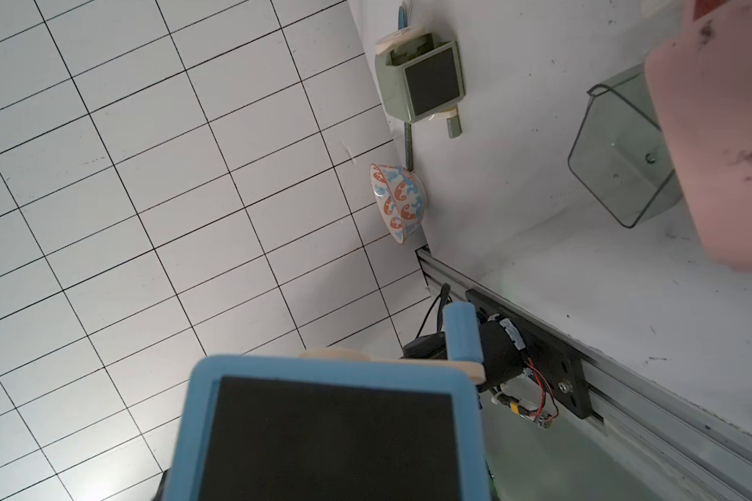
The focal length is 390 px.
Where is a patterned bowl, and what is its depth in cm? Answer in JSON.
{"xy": [401, 199], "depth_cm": 52.8}
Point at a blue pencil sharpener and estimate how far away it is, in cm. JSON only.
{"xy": [328, 487], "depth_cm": 6.7}
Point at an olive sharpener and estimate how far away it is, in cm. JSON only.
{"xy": [425, 81], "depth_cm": 33.9}
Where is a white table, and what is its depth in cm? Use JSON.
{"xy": [693, 346], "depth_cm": 22.3}
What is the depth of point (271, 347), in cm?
72.1
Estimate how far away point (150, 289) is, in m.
0.68
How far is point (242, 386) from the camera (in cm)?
7.3
